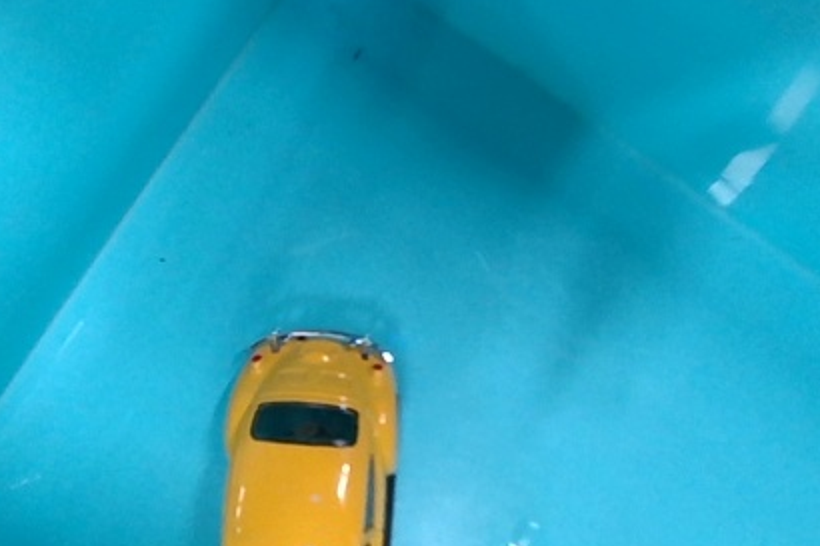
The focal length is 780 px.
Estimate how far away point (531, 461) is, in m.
0.23
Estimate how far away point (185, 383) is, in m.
0.23
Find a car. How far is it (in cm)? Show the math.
Location: (309, 527)
Endpoints: (222, 525), (389, 539)
Span in the image = √((389 - 222)² + (539 - 525)²) = 168 px
Physical span ≈ 4.4 cm
Distance = focal length · physical span / span in the image = 780 · 4.4 / 168 = 20.4 cm
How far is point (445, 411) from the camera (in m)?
0.23
